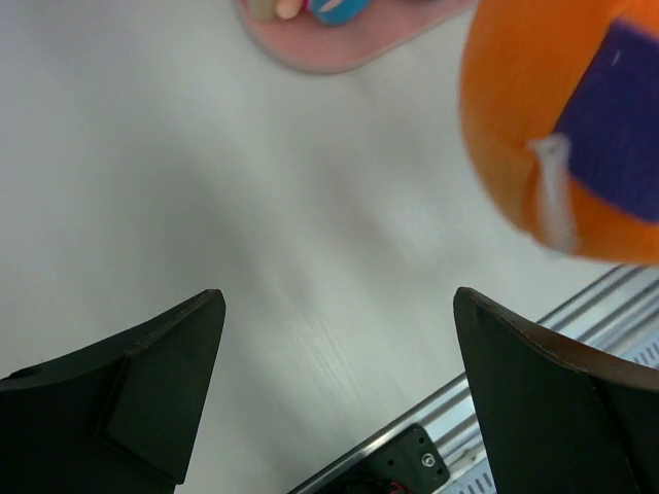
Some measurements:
| the surface at [505, 235] z distance from camera | 47.2 centimeters |
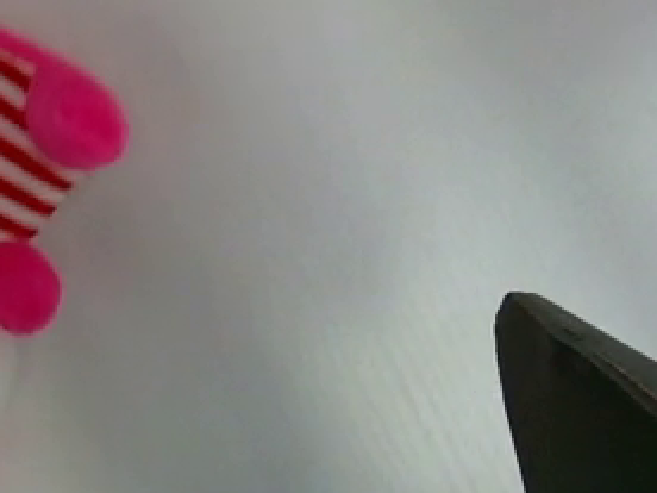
| the surface at [36, 344] z distance from camera | 38.6 centimeters |
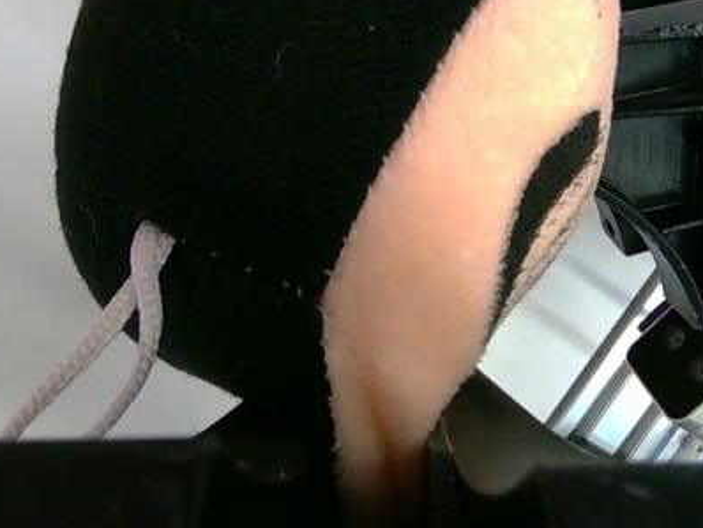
| the surface at [525, 429] z distance from camera | 7.8 centimeters |
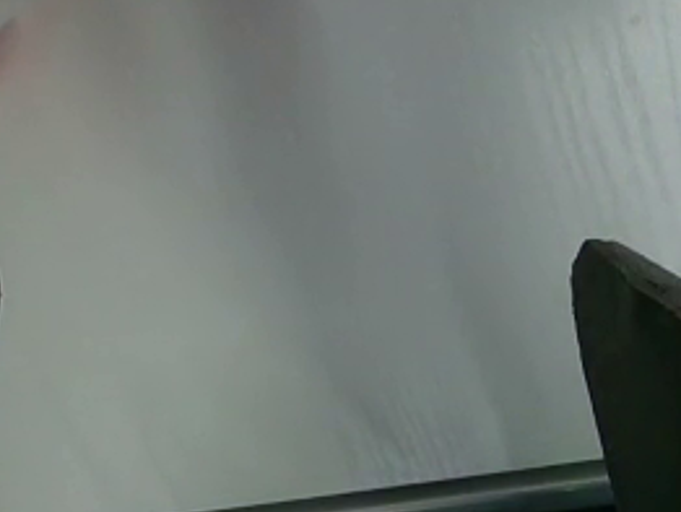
| the surface at [331, 63] z distance from camera | 25.1 centimeters |
